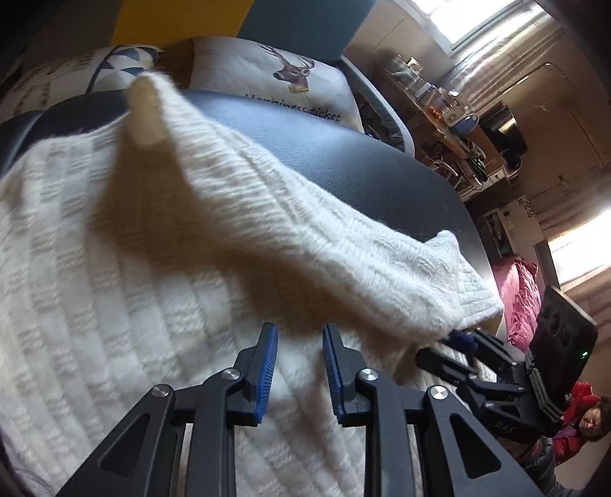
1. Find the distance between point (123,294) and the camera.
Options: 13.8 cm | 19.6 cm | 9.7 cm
9.7 cm
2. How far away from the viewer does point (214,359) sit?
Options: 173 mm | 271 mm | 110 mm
110 mm
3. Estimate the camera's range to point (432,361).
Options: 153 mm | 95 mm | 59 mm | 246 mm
153 mm
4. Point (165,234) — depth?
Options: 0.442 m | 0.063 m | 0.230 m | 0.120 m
0.120 m
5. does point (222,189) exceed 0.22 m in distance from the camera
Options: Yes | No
No
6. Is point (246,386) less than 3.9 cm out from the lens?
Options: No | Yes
No
